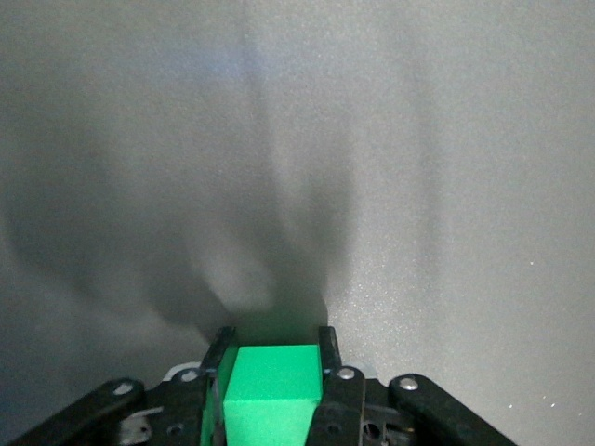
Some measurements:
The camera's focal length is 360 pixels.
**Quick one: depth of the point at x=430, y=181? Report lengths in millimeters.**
149

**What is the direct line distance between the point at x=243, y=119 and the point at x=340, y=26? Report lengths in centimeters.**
4.9

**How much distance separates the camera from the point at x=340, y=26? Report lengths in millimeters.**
131

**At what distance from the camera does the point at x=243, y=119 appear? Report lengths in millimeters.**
137

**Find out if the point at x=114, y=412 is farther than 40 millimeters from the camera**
yes

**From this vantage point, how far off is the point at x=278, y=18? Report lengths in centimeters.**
12.8

